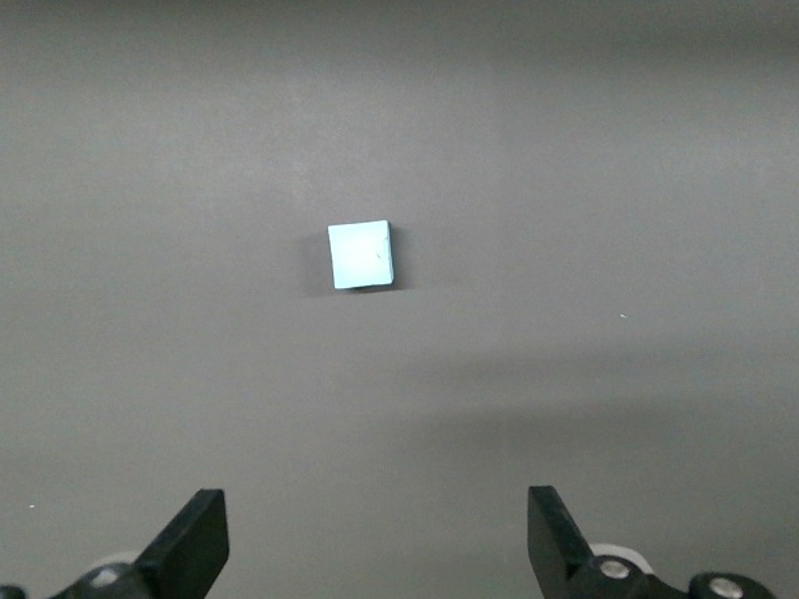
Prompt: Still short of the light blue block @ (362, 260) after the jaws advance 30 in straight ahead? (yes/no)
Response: no

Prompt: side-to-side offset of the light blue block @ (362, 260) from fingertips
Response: 1.6 in left

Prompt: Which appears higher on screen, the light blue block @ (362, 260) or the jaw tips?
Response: the light blue block @ (362, 260)

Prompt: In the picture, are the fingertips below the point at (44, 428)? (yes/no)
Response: yes

